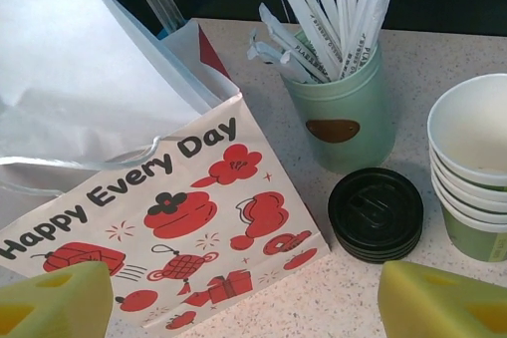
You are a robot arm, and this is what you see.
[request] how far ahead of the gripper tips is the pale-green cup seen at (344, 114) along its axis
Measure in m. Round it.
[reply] 0.30 m
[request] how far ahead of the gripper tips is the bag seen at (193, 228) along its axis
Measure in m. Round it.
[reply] 0.19 m
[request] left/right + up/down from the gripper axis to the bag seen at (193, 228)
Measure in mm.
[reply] Left 39 mm; down 138 mm
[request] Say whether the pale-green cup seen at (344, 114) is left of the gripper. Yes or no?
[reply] No
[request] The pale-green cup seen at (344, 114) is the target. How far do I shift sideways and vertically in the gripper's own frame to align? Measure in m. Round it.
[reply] Right 0.11 m; down 0.09 m
